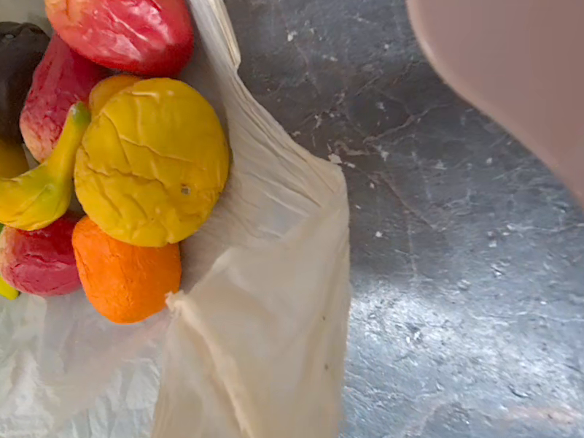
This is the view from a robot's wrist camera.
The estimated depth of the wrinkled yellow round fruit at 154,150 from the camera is 19.5 cm.
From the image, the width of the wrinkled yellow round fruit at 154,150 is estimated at 5.9 cm.
